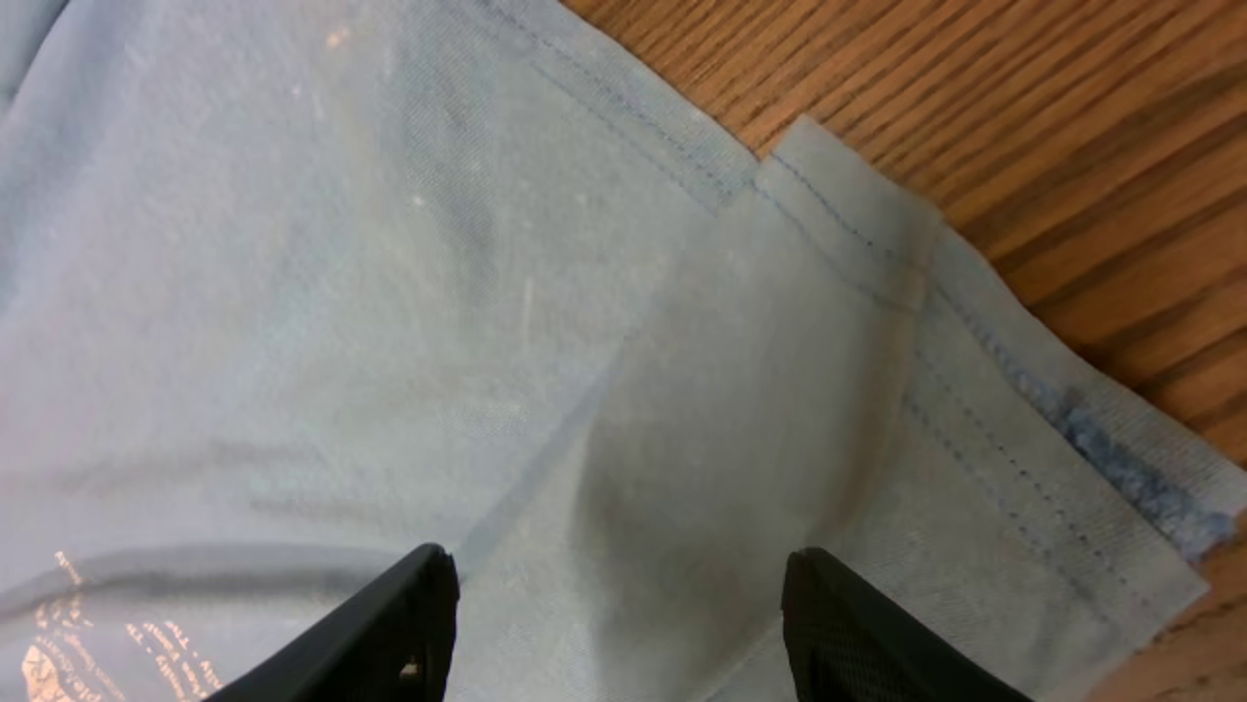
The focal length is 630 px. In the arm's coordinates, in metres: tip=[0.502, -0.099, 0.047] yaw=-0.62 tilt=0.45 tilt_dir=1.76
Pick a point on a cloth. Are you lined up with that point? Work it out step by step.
Cloth: pixel (425, 301)
Where the gripper would land: (690, 479)
Offset right in the image ≈ -0.072 m
Offset up in the image ≈ 0.038 m
Image right, in the arm's axes = (cos(yaw), sin(yaw)) = (cos(-0.62), sin(-0.62)) = (0.814, -0.581)
Image up, in the arm's axes = (-sin(yaw), cos(yaw)) = (0.581, 0.814)
Move = offset right × image right + offset up × image up = -0.072 × (0.814, -0.581) + 0.038 × (0.581, 0.814) = (-0.037, 0.073) m
New position = tip + move = (0.502, -0.099) + (-0.037, 0.073) = (0.465, -0.026) m
Length of the move = √((-0.037)² + 0.073²) = 0.082 m
Lined up (within 0.02 m)? 0.082 ≥ 0.02, so no
